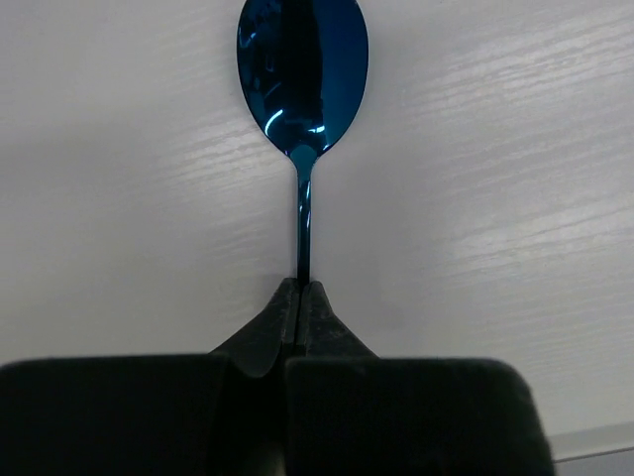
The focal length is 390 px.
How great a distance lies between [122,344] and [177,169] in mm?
78

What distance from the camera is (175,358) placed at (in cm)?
3.4

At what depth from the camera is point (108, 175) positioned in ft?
0.45

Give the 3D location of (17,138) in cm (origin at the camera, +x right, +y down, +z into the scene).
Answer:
(-10.7, -3.7, 13.5)

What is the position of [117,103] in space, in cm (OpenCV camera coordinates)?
(-6.9, -4.8, 13.1)

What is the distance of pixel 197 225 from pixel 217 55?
59mm

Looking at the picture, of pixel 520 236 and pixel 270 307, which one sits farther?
pixel 520 236

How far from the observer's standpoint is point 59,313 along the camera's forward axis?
0.511ft

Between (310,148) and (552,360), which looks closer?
(310,148)

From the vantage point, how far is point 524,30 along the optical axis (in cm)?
12.2

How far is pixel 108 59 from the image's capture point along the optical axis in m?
0.13

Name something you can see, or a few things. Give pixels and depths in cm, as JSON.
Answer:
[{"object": "blue spoon", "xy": [301, 69], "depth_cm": 12.1}]

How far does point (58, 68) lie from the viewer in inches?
5.05

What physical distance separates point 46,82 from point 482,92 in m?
0.15

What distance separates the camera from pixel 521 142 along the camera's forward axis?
132 mm

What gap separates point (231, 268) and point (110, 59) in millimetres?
81

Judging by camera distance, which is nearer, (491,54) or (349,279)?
(491,54)

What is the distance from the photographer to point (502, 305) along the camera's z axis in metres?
0.15
